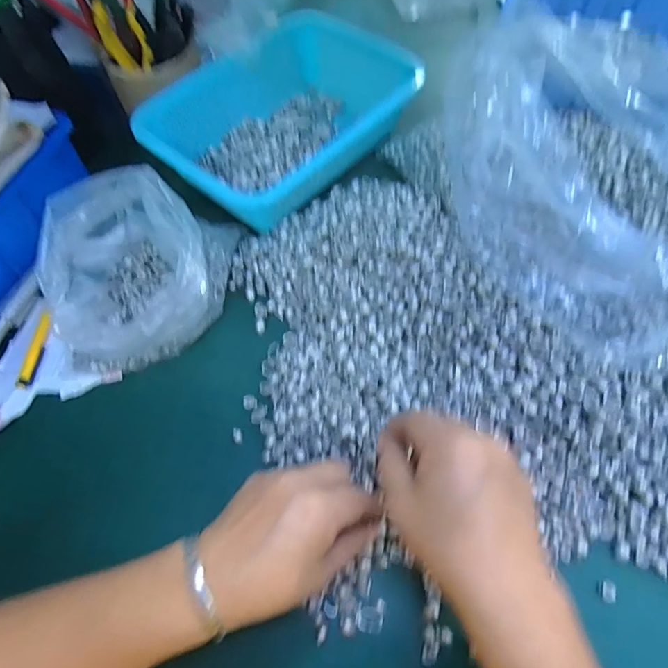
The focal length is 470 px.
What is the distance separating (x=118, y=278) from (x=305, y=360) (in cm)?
19.1

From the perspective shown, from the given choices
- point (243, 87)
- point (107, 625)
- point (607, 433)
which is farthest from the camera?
point (243, 87)

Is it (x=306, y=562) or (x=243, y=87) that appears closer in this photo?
(x=306, y=562)

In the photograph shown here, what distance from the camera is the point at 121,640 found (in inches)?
9.49

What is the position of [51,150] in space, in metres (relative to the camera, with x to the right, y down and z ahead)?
(-0.260, -0.169, 0.429)

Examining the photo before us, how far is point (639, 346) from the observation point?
34.7 cm

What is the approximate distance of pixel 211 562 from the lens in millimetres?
255

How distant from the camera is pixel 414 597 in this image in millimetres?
308

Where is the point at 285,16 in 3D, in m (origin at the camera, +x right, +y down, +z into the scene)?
(-0.055, -0.359, 0.524)

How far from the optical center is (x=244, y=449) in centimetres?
36.6

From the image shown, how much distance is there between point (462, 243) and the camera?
399 millimetres

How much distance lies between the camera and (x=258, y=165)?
50.5cm

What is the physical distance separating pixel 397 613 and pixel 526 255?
28.5cm

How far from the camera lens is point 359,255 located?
410mm

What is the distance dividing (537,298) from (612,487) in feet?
0.48

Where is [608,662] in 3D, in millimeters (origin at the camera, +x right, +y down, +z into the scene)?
(169, 202, 288)

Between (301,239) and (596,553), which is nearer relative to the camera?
(596,553)

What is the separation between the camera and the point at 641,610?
0.30 metres

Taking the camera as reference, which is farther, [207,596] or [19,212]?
[19,212]

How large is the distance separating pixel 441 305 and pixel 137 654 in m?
0.30

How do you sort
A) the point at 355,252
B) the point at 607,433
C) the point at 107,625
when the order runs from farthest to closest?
the point at 355,252
the point at 607,433
the point at 107,625

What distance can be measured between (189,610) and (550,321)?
1.014 feet

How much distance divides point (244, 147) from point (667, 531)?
514mm
